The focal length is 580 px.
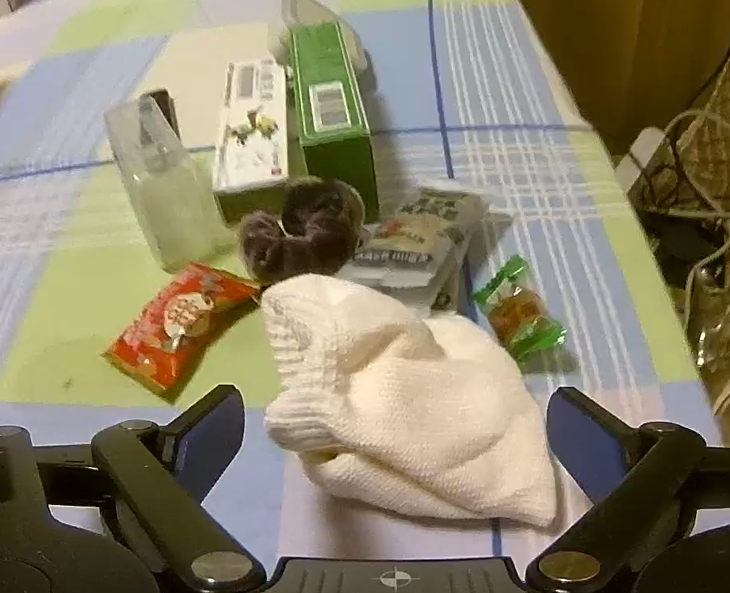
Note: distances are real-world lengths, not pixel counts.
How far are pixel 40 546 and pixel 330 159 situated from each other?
0.225m

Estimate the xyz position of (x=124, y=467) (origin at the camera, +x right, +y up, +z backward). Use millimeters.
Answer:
(-36, -26, -81)

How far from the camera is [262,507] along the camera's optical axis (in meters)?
0.206

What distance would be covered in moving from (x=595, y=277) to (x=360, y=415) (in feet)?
0.474

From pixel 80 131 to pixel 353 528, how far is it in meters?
0.335

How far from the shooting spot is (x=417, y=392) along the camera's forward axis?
182 mm

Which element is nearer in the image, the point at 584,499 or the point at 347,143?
the point at 584,499

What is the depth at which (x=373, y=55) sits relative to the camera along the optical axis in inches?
15.77

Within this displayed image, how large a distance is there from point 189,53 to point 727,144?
71.7 centimetres

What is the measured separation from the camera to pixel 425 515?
18.6cm

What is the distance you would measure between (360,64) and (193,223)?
162 mm

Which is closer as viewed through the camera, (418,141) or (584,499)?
(584,499)

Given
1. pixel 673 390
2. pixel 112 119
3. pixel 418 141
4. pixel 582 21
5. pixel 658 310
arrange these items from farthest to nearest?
pixel 582 21, pixel 418 141, pixel 112 119, pixel 658 310, pixel 673 390

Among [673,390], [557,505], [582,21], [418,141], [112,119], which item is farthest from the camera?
[582,21]

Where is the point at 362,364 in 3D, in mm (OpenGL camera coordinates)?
(-1, -21, -184)

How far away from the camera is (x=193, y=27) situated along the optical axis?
1.522 feet

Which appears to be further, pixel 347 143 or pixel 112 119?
pixel 112 119

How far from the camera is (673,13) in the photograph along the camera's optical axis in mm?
718

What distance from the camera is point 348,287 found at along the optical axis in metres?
0.199

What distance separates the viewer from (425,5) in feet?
1.471

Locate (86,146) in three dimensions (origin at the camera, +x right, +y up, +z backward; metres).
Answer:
(-0.192, 0.100, -0.367)

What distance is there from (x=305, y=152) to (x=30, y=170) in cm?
23.1

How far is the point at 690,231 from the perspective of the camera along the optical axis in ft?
2.224
